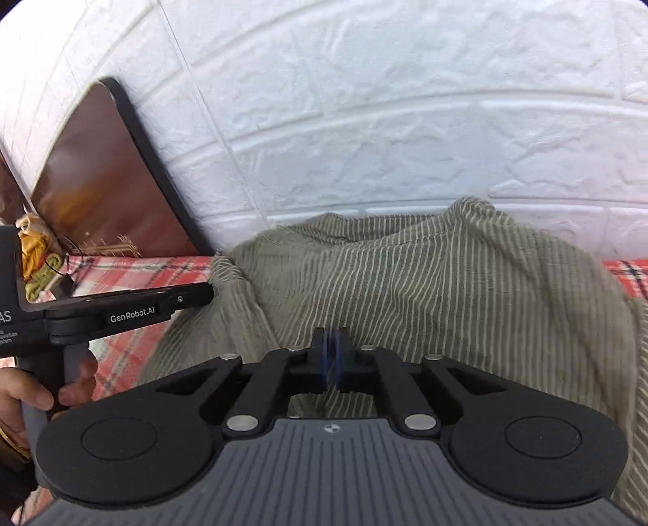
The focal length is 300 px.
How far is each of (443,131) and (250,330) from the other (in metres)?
0.17

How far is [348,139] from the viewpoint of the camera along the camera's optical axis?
7.85 inches

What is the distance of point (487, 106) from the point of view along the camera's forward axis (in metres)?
0.15

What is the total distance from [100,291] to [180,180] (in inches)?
9.94

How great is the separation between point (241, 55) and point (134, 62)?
13.2 centimetres

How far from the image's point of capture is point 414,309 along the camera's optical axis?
0.14 m

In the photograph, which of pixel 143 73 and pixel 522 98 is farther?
pixel 143 73

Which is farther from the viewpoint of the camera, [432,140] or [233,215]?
[233,215]

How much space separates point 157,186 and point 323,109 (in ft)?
0.68

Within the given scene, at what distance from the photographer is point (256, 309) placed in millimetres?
183

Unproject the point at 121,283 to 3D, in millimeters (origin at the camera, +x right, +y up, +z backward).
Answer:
(-296, -28, -356)

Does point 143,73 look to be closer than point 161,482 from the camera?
No

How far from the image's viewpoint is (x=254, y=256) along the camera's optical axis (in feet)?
0.76

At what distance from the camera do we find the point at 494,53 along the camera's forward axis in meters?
0.12

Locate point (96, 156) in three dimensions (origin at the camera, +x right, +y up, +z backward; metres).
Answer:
(-0.306, 0.141, -0.292)

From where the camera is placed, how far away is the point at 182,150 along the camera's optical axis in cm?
25.9

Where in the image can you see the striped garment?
(425, 291)

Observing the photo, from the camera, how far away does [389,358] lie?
0.09 m
